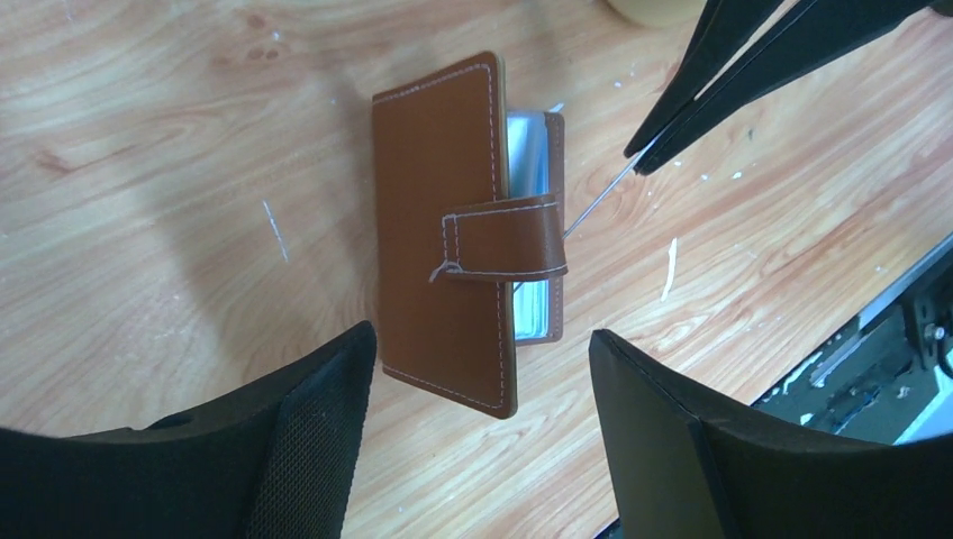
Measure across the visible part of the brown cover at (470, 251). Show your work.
True size ≈ 10.3 cm
Edge pixels: (464, 61), (475, 409)
Apparent size = √((475 − 464)² + (409 − 61)²) = 348 px
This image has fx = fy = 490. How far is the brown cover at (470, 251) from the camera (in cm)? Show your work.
Distance from the camera = focal length × true size ÷ apparent size = 490 × 10.3 ÷ 348 = 14.5 cm
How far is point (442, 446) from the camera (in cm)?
21.5
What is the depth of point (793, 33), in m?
0.099
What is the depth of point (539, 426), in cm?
23.6
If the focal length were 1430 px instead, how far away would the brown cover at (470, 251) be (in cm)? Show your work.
Distance from the camera = focal length × true size ÷ apparent size = 1430 × 10.3 ÷ 348 = 42.3 cm
